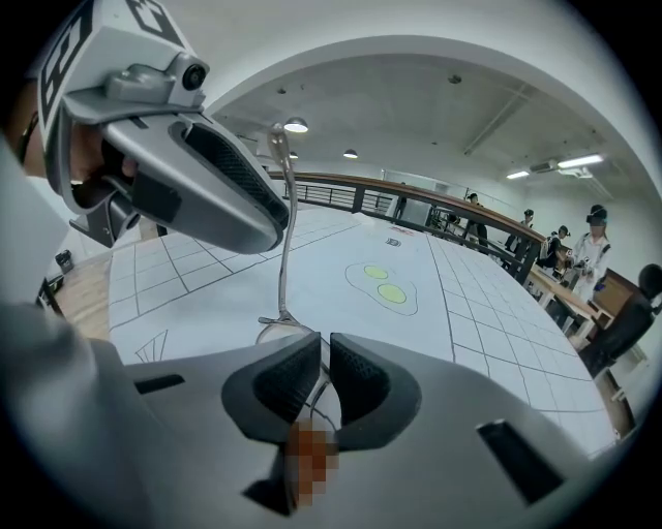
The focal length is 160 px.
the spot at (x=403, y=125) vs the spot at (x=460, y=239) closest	spot at (x=460, y=239)
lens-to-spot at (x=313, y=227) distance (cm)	49.2
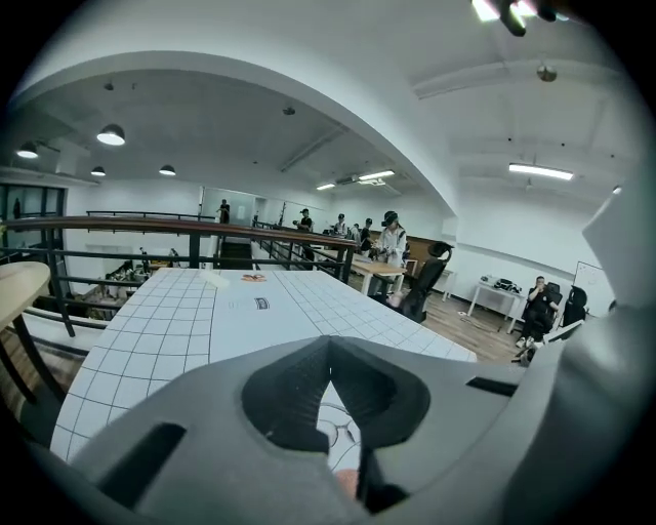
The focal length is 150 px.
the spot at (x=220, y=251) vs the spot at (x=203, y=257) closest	spot at (x=203, y=257)
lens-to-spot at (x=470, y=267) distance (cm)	290.5
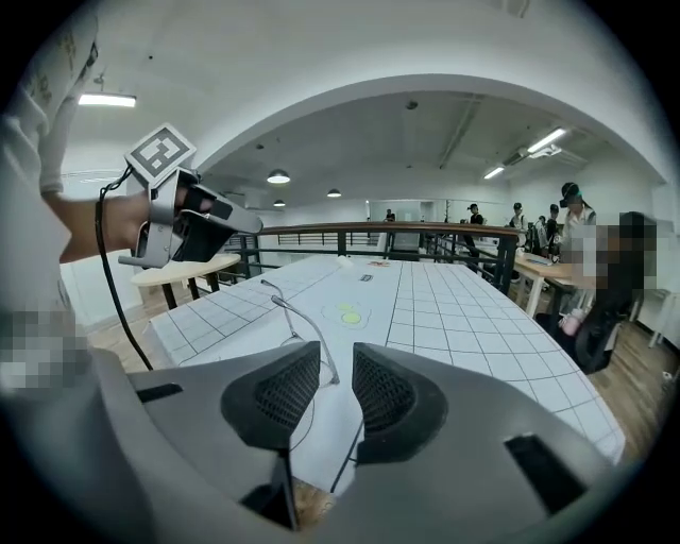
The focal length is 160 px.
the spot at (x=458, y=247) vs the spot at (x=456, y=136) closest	spot at (x=458, y=247)
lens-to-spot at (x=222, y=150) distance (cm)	156.8
